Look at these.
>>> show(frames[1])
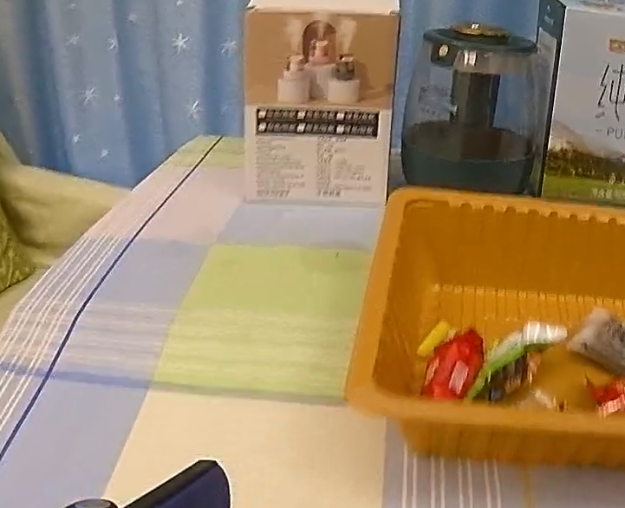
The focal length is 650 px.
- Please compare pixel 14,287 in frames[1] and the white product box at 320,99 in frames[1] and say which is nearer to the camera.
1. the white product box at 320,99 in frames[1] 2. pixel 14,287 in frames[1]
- 1. the white product box at 320,99 in frames[1]
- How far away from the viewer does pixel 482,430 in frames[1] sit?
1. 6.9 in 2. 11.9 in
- 2. 11.9 in
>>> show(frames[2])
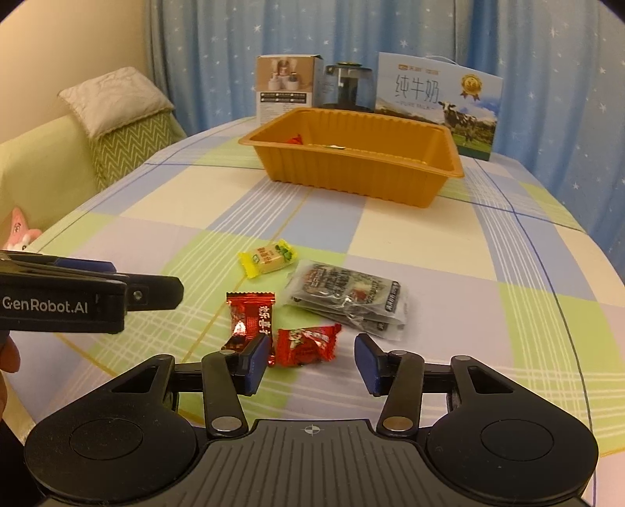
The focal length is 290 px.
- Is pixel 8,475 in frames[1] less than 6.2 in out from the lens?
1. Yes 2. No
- 2. No
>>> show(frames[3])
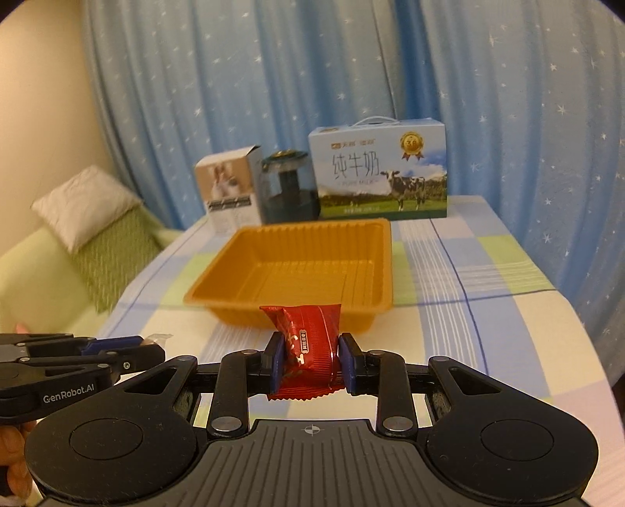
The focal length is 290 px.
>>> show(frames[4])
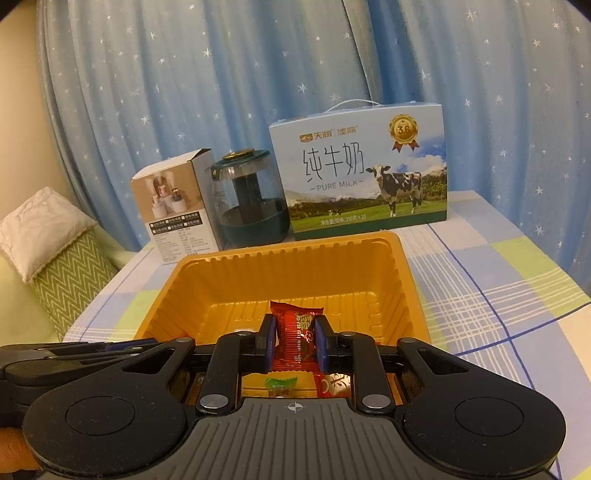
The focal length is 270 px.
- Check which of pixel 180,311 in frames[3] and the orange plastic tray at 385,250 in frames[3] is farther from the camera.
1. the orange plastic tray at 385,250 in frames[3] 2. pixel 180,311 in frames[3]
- 2. pixel 180,311 in frames[3]
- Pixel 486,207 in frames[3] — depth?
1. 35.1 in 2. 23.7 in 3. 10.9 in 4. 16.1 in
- 2. 23.7 in
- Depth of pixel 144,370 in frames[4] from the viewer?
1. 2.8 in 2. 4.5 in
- 1. 2.8 in
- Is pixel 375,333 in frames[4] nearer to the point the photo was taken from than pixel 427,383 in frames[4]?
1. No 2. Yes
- 1. No
